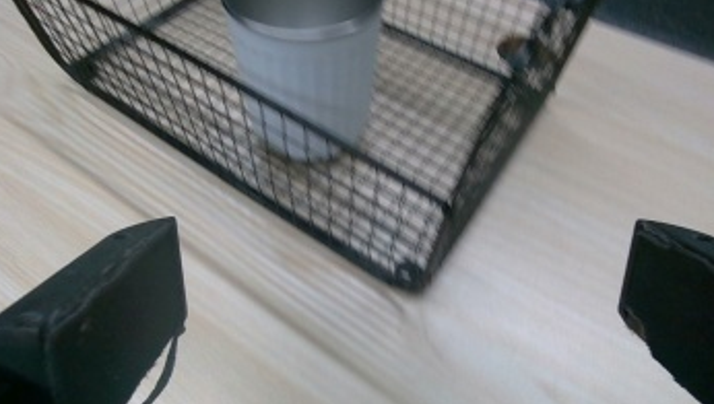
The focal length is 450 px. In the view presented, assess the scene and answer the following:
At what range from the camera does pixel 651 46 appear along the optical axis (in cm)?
39.5

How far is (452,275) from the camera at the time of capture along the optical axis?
26.5 cm

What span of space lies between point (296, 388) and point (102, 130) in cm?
23.2

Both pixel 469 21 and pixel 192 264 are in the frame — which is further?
pixel 469 21

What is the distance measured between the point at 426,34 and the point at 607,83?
0.157 metres

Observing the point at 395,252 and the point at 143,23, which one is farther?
the point at 143,23

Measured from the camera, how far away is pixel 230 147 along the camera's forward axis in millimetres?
314

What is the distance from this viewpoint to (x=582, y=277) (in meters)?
0.266

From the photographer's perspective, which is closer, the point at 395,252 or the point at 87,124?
the point at 395,252

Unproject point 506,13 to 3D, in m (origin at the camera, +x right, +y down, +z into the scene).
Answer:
(0.140, -0.177, 0.417)

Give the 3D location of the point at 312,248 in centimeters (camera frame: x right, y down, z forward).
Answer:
(-2.7, 2.8, 27.3)

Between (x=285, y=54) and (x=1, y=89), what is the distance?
261 millimetres

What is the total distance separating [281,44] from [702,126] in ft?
1.068

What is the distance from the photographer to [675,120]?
34.4 cm

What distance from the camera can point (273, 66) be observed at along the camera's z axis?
0.795 feet

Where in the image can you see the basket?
(461, 211)

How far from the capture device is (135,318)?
0.069m

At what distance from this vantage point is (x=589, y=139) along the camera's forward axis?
0.329 m

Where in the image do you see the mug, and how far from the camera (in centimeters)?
[304, 48], 23.0 centimeters
